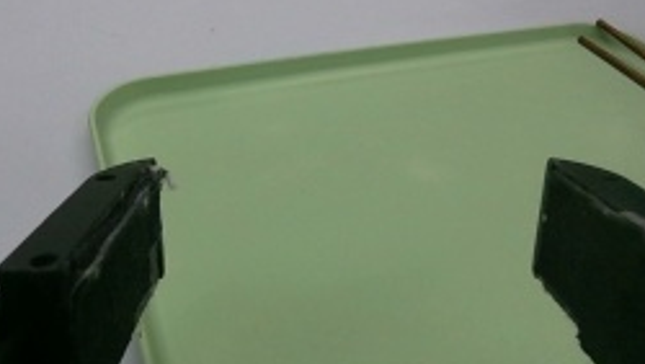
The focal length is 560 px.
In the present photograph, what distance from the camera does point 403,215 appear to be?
0.842 feet

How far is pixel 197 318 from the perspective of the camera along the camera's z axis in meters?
0.20

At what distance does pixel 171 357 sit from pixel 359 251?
0.09 meters

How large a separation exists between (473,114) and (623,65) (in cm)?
14.1

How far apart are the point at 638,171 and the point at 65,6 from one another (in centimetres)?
36.9

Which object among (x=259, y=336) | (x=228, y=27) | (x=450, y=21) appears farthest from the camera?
(x=450, y=21)

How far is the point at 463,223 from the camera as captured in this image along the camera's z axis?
258 mm

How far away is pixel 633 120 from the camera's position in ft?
1.13

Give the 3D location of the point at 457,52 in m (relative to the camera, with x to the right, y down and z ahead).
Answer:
(0.090, -0.086, 0.372)

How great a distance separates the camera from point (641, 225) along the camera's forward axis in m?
0.08

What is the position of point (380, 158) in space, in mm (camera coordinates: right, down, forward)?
(29, -12, 285)

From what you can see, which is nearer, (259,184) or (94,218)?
(94,218)

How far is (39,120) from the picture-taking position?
278mm

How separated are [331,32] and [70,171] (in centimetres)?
20.4

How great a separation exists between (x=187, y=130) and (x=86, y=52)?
0.333 ft

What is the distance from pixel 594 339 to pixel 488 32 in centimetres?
32.7

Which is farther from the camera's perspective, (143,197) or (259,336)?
(259,336)

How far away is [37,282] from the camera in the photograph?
65 millimetres

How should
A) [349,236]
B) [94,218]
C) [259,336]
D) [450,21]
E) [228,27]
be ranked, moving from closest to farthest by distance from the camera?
[94,218], [259,336], [349,236], [228,27], [450,21]

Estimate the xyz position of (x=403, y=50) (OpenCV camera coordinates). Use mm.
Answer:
(52, -84, 356)

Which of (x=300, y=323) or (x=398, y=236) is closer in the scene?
(x=300, y=323)

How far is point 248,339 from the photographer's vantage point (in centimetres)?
20.0

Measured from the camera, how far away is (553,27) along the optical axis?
0.40 meters
